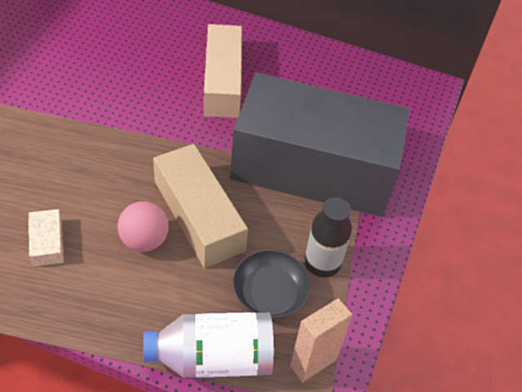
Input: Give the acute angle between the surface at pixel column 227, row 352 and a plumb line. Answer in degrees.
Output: 50°
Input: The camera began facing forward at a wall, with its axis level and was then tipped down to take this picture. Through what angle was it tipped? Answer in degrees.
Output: 52°
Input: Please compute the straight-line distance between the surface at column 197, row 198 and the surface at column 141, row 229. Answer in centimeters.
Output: 8 cm
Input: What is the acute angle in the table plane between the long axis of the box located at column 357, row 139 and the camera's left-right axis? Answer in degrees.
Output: 14°
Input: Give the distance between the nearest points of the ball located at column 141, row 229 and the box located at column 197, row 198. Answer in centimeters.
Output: 2 cm
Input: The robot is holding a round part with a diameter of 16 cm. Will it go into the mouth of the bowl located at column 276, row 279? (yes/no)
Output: no
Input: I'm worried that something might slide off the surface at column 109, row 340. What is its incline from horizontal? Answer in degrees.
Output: 0°
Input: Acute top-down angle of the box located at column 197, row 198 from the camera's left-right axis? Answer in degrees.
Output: 61°
